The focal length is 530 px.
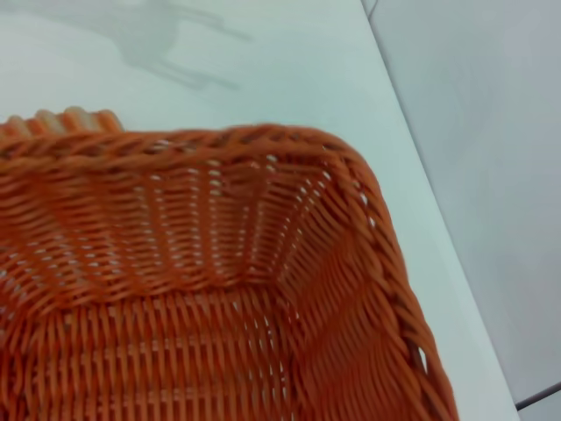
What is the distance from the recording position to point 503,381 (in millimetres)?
340

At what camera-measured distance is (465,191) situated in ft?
1.297

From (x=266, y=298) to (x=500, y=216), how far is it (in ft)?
0.546

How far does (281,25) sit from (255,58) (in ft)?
0.202

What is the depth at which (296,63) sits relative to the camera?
0.469 metres

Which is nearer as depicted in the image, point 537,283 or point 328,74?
point 537,283

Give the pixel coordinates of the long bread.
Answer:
[66,117]

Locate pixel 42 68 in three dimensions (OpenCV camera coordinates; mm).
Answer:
(-169, -99, 372)

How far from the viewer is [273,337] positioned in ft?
1.009

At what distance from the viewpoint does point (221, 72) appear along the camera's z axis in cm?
43.0

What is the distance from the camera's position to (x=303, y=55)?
18.83 inches

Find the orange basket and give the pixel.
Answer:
(175, 298)

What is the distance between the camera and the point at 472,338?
1.156 feet

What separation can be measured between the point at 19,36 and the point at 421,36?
0.318m

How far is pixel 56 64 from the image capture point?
0.378m

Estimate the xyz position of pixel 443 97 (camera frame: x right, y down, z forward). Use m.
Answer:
(0.126, -0.092, 0.429)

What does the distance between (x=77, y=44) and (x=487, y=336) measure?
358 mm

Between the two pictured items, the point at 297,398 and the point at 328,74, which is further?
the point at 328,74

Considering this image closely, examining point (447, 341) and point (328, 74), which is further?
point (328, 74)
